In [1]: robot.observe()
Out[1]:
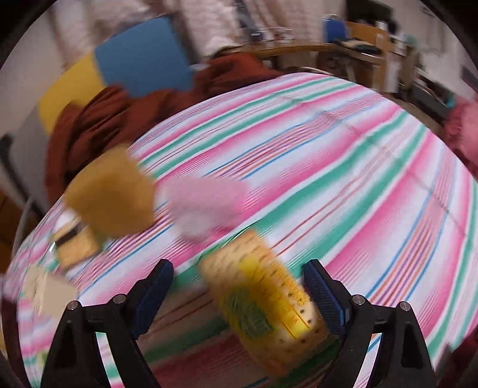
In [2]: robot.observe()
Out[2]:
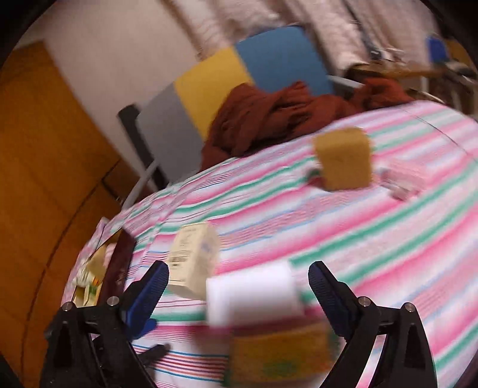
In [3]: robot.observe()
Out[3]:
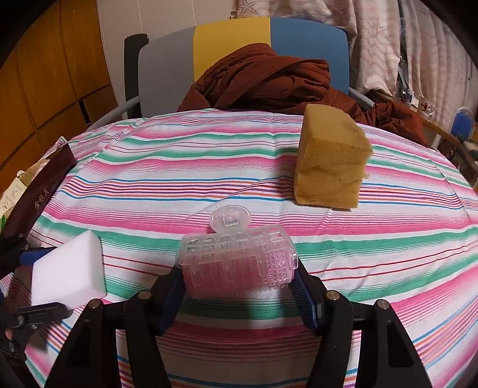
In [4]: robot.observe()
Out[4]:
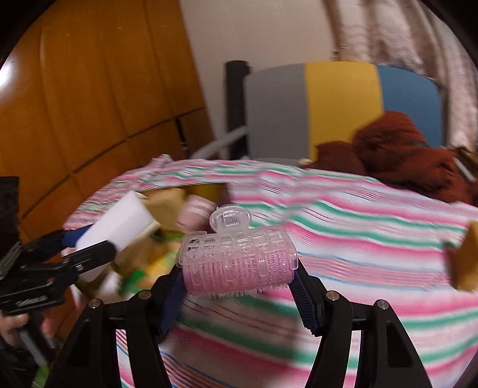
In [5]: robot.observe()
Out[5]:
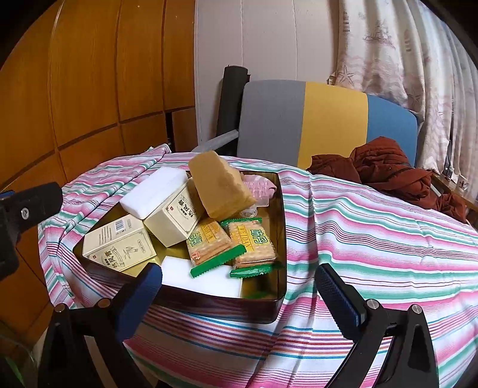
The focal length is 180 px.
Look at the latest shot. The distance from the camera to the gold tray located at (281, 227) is 0.220m.
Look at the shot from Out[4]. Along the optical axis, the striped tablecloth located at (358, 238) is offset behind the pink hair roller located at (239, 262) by 0.127m.
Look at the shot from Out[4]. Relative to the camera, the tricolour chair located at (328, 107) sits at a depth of 0.704m.
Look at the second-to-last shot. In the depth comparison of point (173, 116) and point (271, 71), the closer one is point (271, 71).
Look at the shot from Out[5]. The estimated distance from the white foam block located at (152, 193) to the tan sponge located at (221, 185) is 0.098m.
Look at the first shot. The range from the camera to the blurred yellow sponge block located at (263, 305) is 0.092m.
